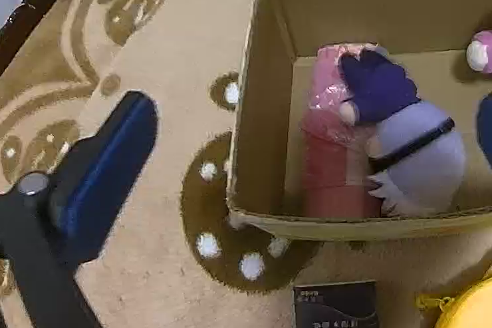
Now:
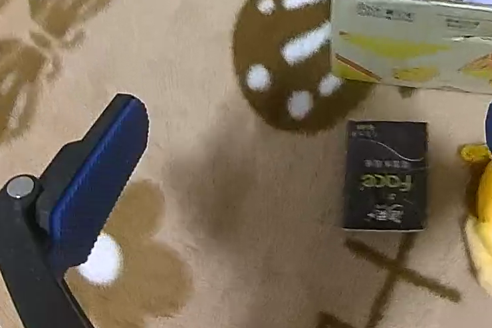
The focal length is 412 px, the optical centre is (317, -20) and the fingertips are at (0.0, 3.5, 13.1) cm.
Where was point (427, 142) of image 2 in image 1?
[375, 300]
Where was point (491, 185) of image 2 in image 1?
out of view
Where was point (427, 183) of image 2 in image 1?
out of view
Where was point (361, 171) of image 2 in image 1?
out of view
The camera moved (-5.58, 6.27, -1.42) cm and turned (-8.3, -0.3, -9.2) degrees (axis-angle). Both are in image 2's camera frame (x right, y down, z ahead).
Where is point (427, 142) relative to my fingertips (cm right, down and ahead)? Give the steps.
In image 1: (375, 300)
Lens distortion: too large to triangulate
Estimated depth ≈ 21.6 cm
Right of the camera ≈ 6.3 cm
Down from the camera ≈ 9.3 cm
From the fingertips = (right, down, depth) - fingertips = (6.3, 9.3, 21.6) - (0.0, 3.5, 13.1) = (6.3, 5.8, 8.5) cm
Is that point where the fingertips would close? no
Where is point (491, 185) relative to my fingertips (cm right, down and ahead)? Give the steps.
In image 1: out of view, so can't triangulate
Estimated depth ≈ 18.8 cm
Right of the camera ≈ 9.4 cm
Down from the camera ≈ 11.1 cm
From the fingertips = (right, down, depth) - fingertips = (9.4, 11.1, 18.8) - (0.0, 3.5, 13.1) = (9.4, 7.6, 5.7) cm
Is that point where the fingertips would close? no
